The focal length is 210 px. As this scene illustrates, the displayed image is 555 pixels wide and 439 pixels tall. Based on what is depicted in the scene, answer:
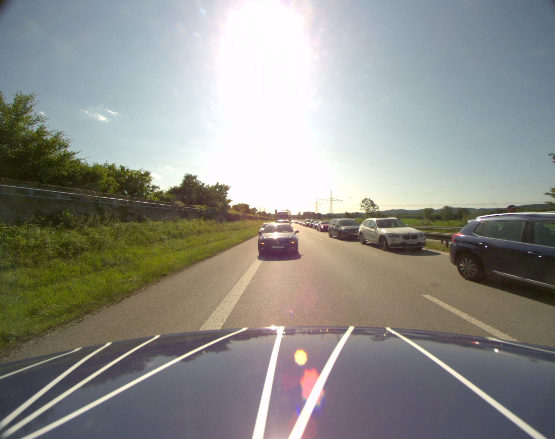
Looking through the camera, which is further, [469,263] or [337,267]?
[337,267]

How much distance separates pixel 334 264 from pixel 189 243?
10180mm

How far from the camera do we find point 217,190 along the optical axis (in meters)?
30.5

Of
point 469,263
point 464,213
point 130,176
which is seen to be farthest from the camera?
point 464,213

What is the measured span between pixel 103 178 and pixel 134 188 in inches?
121

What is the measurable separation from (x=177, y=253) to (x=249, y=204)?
44.4 metres

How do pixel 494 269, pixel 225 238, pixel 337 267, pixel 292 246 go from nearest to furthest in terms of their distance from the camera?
pixel 494 269 → pixel 337 267 → pixel 292 246 → pixel 225 238

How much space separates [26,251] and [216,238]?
12495mm

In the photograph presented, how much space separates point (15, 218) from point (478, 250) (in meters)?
13.1

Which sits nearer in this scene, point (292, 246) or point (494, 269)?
point (494, 269)

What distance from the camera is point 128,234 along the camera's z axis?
1029 centimetres

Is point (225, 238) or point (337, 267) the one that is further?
point (225, 238)

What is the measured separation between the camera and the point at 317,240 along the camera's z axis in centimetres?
1628

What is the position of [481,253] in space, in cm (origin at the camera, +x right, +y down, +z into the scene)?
(443, 74, 436)

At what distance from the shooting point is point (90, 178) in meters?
10.3

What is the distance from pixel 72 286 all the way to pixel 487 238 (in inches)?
413

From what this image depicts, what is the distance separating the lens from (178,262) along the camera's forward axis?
8.99 meters

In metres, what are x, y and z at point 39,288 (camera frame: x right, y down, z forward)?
(-6.02, 1.75, 5.35)

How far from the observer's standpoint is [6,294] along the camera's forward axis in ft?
15.9

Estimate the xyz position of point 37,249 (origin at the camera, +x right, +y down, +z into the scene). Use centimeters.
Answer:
(-719, 90, 636)

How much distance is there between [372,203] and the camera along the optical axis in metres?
64.2

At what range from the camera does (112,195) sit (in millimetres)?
11959

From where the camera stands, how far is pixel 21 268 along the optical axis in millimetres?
5765
